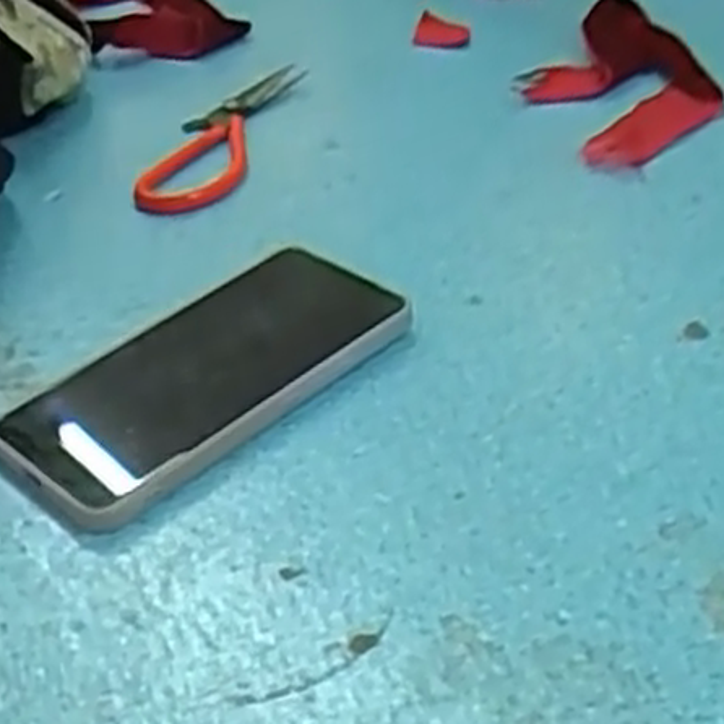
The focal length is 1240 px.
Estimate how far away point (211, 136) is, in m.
0.66
